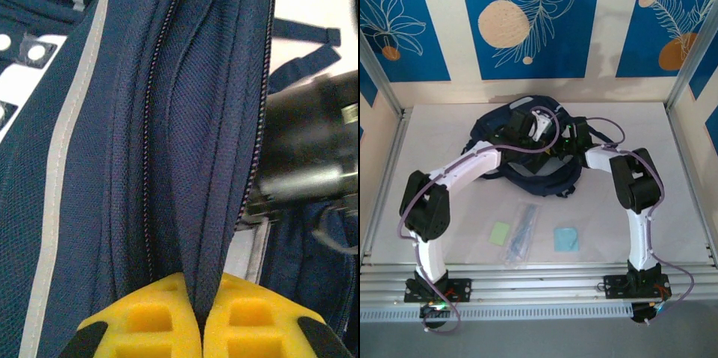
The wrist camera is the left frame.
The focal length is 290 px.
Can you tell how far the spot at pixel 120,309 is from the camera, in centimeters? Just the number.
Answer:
6.9
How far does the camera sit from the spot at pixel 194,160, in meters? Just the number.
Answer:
0.080
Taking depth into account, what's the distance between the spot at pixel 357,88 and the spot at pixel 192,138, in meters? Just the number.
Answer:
0.078
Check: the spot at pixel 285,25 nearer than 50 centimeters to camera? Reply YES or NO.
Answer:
YES
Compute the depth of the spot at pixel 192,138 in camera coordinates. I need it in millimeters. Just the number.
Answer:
82
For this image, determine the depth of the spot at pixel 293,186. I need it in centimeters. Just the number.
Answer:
11.9
